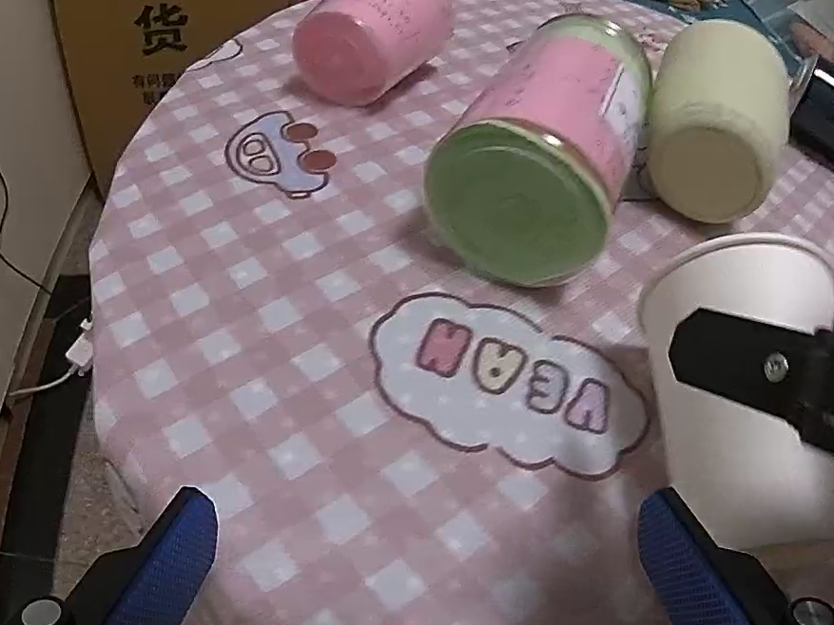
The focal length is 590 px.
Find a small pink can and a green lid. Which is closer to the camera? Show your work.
Small pink can: at (370, 28), depth ≈ 24.7 cm
Green lid: at (541, 151), depth ≈ 17.7 cm
Depths: 17.7 < 24.7
Closer to the camera: green lid
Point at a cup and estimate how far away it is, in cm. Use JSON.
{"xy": [735, 463], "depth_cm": 13.5}
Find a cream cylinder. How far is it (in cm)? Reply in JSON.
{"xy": [712, 123], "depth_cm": 21.7}
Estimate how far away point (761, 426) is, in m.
0.132
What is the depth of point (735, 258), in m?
0.153
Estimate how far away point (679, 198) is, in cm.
25.3
